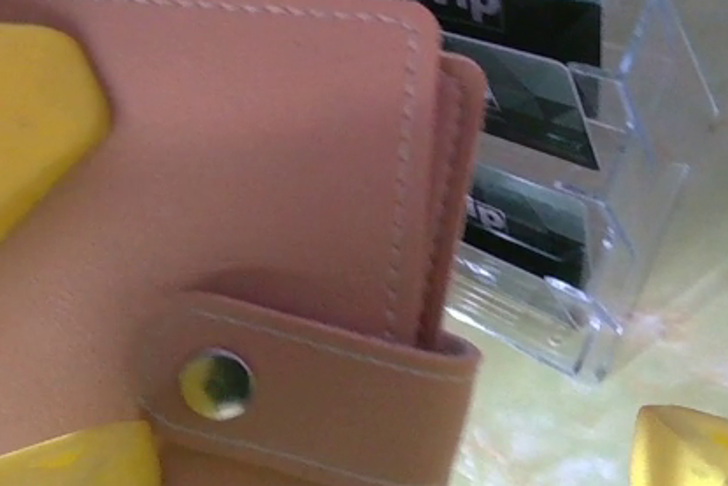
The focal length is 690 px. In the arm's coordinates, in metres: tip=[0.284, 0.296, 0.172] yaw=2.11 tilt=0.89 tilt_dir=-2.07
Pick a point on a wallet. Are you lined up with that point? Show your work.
Wallet: pixel (228, 281)
Spot straight below the gripper: (393, 445)
Offset right in the image: about -0.010 m
Offset up in the image: about 0.021 m
Image right, in the arm's axes = (cos(yaw), sin(yaw)) = (cos(2.11), sin(2.11)) = (-0.513, 0.858)
Image up, in the arm's axes = (-sin(yaw), cos(yaw)) = (-0.858, -0.513)
Move = offset right * image right + offset up * image up = -0.010 * (-0.513, 0.858) + 0.021 * (-0.858, -0.513) = (-0.013, -0.019) m
New position = tip + move = (0.284, 0.296) + (-0.013, -0.019) = (0.271, 0.277) m
Distance to move = sqrt((-0.013)^2 + (-0.019)^2) = 0.023 m
Lined up (within 0.02 m)? 0.023 >= 0.02, so no
